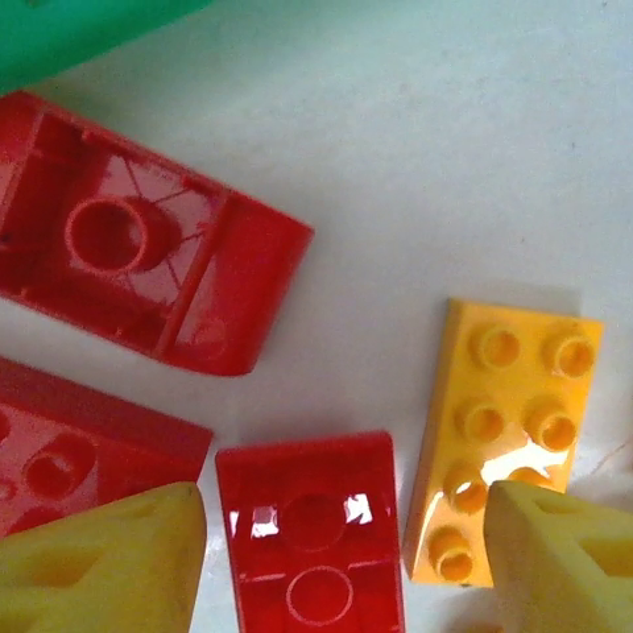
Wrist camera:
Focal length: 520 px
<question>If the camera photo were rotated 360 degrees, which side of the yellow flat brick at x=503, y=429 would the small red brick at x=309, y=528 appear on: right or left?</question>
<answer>Left</answer>
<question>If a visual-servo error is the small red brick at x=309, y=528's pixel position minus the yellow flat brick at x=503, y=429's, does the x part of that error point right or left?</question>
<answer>Left</answer>
